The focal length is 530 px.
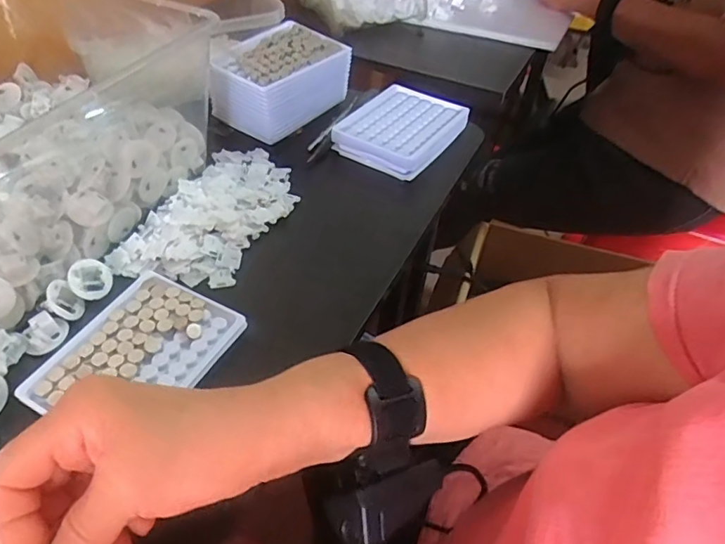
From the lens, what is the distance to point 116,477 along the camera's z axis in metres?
0.21

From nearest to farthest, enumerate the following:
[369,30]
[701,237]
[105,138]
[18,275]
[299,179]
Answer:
[18,275] → [105,138] → [299,179] → [369,30] → [701,237]

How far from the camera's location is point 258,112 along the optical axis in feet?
1.79

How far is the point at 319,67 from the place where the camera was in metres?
0.55

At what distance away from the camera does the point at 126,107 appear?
482mm

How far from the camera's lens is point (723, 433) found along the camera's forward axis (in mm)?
214

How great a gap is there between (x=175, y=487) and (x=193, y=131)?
1.213 feet

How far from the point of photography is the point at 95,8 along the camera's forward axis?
18.87 inches

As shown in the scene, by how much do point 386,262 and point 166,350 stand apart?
0.664 feet

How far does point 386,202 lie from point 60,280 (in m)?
0.29

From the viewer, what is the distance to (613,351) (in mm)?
313

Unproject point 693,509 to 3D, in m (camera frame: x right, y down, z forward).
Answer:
(0.123, 0.089, 0.208)

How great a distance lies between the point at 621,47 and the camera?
91.0cm

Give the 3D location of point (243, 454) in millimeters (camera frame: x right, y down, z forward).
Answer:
(-53, 81, 234)

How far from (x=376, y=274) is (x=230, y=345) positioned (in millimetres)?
148

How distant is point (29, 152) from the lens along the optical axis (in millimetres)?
419

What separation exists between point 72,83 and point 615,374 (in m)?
0.52

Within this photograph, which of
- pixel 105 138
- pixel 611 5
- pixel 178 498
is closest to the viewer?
pixel 178 498

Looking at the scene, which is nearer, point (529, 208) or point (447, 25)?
point (447, 25)

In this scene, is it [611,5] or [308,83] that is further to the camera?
[611,5]

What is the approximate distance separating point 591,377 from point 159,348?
0.28 m

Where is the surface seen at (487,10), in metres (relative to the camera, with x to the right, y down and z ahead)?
(0.193, -0.409, 0.846)

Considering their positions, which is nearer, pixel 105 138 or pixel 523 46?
pixel 105 138
